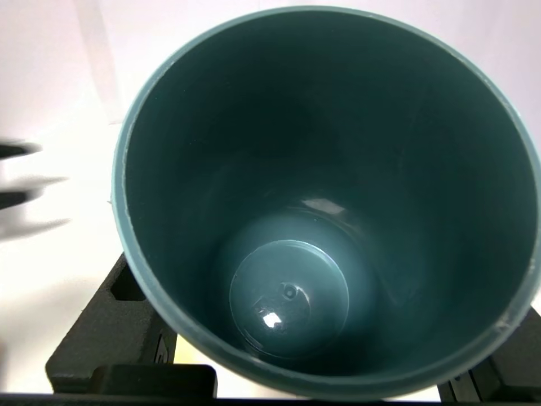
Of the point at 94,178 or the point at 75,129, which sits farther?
the point at 75,129

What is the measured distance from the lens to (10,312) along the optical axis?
395 mm

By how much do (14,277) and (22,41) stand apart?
0.388 meters

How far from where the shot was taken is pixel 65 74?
24.89 inches

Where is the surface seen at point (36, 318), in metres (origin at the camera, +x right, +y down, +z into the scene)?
(-0.256, 0.127, 0.391)

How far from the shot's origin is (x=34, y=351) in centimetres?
36.3

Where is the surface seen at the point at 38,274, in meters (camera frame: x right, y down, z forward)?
(-0.283, 0.088, 0.437)

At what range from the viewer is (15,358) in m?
0.356

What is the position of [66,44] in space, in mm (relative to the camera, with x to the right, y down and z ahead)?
(-343, -267, 605)

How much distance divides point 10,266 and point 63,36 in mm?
387

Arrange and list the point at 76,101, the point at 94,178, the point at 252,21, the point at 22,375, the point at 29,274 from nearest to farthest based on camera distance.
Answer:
the point at 252,21 < the point at 22,375 < the point at 29,274 < the point at 94,178 < the point at 76,101

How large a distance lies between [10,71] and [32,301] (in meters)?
0.411

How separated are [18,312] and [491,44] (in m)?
0.624

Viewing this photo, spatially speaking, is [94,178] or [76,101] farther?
[76,101]

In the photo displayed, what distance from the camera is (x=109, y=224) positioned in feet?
1.687

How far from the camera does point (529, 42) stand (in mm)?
397

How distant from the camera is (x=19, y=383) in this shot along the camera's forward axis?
339 mm

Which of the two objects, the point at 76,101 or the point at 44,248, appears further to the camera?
the point at 76,101

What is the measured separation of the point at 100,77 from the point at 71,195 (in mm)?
243

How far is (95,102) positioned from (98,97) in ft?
0.036

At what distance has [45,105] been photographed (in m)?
0.649

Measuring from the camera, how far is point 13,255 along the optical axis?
458mm

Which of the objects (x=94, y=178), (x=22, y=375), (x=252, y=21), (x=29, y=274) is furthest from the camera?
(x=94, y=178)
